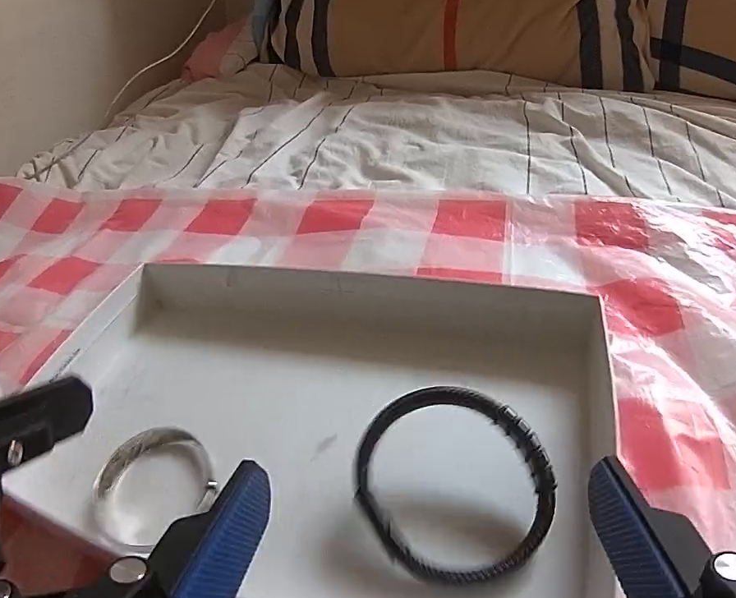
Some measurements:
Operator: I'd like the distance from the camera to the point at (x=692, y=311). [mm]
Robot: That's 257 mm.
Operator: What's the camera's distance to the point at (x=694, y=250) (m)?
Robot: It's roughly 0.319 m from the lens.
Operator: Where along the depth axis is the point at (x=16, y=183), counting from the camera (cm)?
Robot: 52.4 cm.
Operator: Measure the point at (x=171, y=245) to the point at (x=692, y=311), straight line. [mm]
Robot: I get 405 mm.
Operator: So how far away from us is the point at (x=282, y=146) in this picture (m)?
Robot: The point at (x=282, y=146) sits about 0.580 m away.
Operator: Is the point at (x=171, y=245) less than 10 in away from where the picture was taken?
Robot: no
